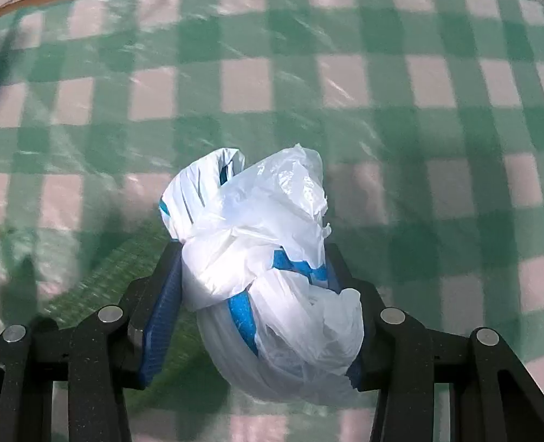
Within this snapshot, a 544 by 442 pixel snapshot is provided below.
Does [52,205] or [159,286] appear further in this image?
[52,205]

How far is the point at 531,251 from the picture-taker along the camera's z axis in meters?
0.168

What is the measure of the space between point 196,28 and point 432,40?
159 mm

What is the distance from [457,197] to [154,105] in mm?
193

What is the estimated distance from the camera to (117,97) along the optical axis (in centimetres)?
18.7

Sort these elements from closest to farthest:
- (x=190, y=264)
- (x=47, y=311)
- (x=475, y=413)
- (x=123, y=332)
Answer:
(x=475, y=413), (x=123, y=332), (x=190, y=264), (x=47, y=311)

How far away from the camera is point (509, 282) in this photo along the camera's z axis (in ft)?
0.550

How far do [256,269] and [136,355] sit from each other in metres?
0.044

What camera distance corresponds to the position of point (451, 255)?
17.4 cm

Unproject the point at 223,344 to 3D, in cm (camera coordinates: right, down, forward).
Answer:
(-1.5, 4.0, 10.3)

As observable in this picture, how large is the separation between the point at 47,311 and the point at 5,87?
170mm

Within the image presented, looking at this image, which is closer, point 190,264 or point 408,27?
point 190,264

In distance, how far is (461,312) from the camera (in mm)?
168

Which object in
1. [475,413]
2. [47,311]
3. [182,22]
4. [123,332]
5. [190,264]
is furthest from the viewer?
[182,22]

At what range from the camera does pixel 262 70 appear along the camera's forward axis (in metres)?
0.186

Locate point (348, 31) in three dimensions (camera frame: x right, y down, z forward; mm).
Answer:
(50, -118, 183)

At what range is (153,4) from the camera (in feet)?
0.600

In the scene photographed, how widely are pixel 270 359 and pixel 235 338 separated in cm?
1.3

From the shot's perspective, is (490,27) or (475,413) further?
(490,27)

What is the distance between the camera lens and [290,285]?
95mm

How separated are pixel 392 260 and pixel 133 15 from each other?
229 mm

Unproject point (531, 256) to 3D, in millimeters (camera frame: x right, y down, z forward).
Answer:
(167, 31, 168)

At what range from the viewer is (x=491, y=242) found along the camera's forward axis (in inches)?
6.79
